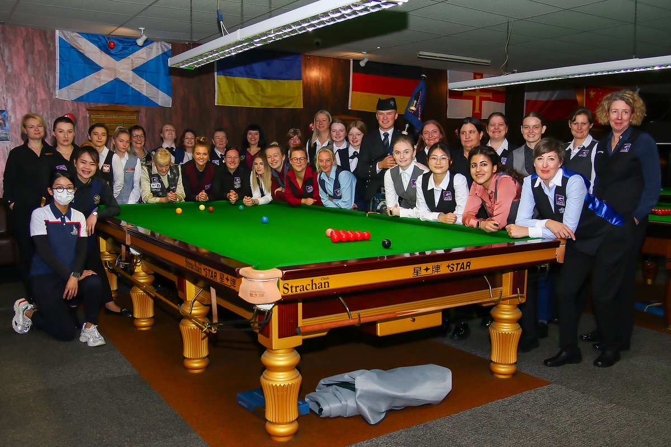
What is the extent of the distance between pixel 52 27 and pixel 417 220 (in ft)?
17.2

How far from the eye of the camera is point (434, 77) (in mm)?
9969

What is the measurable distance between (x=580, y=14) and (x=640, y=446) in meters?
4.85

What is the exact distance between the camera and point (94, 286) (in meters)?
4.19

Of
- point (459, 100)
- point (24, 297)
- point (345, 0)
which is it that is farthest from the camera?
point (459, 100)

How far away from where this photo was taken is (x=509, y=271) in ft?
10.7

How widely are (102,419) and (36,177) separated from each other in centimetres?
290

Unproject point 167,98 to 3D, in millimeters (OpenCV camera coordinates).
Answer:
(-2261, -1678, 7578)

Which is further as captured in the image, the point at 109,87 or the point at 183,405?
the point at 109,87

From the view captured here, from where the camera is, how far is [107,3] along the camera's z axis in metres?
5.48

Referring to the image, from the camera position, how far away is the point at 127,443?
8.55ft

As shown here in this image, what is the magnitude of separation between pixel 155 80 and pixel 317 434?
6005 millimetres

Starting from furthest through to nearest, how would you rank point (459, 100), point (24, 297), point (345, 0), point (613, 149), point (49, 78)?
1. point (459, 100)
2. point (49, 78)
3. point (24, 297)
4. point (613, 149)
5. point (345, 0)

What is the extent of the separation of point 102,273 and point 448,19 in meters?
4.39

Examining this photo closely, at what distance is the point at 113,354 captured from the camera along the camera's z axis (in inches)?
152

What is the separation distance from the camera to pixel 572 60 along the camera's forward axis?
876 cm

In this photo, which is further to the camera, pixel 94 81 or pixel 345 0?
pixel 94 81

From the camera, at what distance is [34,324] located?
4320mm

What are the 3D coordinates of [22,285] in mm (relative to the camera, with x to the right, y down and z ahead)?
(-3356, 665, 6031)

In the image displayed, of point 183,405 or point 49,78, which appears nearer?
point 183,405

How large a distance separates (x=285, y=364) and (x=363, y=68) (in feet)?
23.8

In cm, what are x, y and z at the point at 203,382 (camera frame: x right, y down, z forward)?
(-79, 95, 335)

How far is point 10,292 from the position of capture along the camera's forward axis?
570 centimetres
